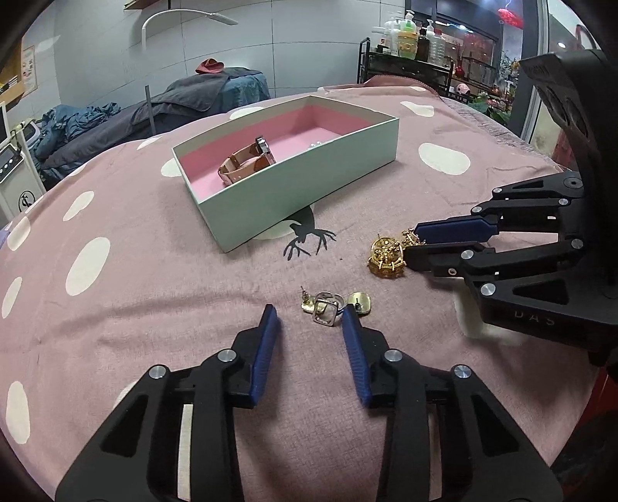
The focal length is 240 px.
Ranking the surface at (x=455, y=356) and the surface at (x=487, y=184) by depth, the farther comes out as the surface at (x=487, y=184).
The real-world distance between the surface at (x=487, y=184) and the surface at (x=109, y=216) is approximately 42.3 cm.
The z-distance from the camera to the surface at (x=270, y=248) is 16.7 cm.
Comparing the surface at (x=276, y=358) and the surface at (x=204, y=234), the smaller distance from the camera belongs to the surface at (x=276, y=358).
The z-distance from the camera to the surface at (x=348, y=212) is 18.4 cm.
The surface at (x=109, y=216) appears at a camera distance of 20.3 cm.
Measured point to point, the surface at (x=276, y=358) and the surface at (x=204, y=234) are 11.9 cm apart.
